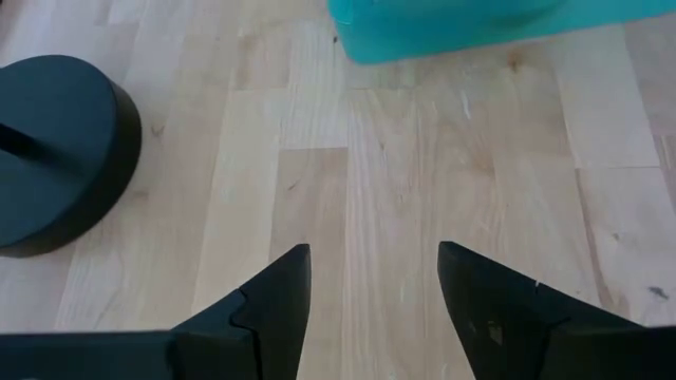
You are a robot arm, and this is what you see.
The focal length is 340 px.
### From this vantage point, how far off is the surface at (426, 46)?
Estimated at 23.8cm.

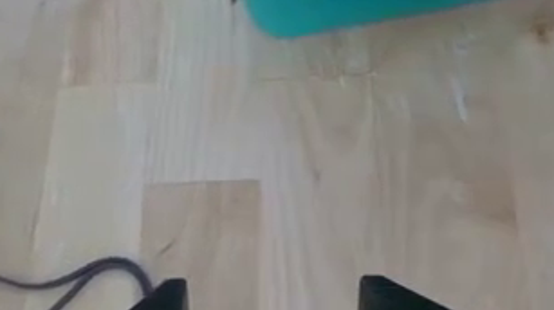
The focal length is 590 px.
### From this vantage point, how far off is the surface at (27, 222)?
Estimated at 23.5cm.

